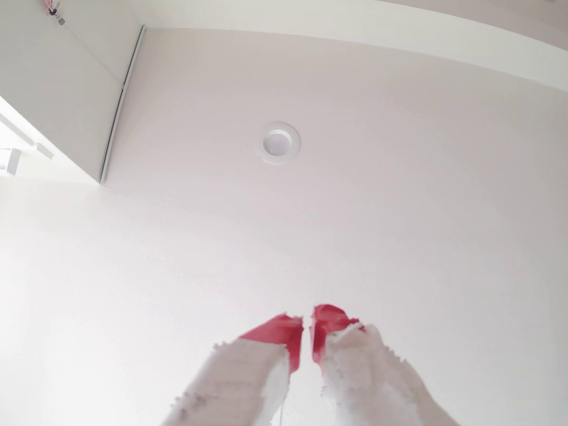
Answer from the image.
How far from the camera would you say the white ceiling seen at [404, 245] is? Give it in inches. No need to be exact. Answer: Close to 52 inches.
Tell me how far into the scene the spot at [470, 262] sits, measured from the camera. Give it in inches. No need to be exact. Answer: It's roughly 52 inches from the lens.
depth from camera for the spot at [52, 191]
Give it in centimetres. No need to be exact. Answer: It's about 143 centimetres away.
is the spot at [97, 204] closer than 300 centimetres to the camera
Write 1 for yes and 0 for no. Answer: 1
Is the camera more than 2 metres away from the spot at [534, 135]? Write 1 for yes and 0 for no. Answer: 0
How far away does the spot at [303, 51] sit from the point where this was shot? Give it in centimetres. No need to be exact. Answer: Its depth is about 147 centimetres.
